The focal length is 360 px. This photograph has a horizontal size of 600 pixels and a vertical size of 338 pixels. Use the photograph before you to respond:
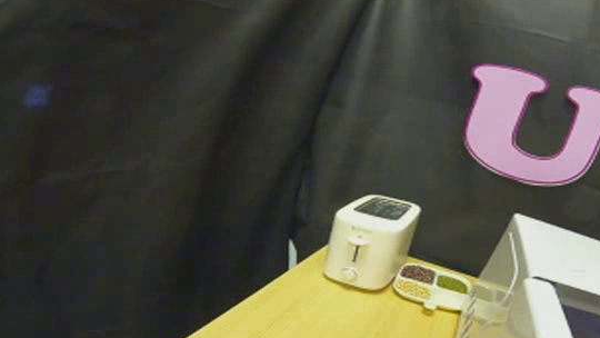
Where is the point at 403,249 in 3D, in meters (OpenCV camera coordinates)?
(0.196, 0.172, 0.634)

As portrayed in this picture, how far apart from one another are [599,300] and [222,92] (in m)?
0.622

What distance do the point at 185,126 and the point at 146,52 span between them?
15.7 cm

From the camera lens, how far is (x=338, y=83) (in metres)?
0.752

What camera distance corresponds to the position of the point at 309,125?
773 mm

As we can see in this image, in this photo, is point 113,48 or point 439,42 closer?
point 113,48

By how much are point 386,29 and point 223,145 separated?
43.4 centimetres

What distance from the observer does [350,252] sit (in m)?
0.566

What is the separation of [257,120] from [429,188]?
1.272ft

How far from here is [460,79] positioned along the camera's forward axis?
0.648 m

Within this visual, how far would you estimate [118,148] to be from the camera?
48.7 centimetres

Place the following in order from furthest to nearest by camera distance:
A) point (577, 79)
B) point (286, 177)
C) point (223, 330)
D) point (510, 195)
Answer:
point (286, 177) → point (510, 195) → point (577, 79) → point (223, 330)

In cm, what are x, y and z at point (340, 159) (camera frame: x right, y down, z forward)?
(8.8, -2.4, 77.5)

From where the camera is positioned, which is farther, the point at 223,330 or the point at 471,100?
the point at 471,100

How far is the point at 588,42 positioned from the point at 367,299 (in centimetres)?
70.7

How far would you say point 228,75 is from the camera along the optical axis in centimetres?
59.0

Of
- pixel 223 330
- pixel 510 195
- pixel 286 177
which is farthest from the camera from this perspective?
pixel 286 177

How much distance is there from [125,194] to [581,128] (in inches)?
31.63

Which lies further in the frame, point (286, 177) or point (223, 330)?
point (286, 177)

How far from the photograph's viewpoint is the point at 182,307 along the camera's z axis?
0.663 m

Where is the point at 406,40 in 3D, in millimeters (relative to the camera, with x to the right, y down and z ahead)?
(207, -321, 693)

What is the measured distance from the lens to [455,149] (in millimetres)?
676

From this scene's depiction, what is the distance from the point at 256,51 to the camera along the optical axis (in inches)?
24.32
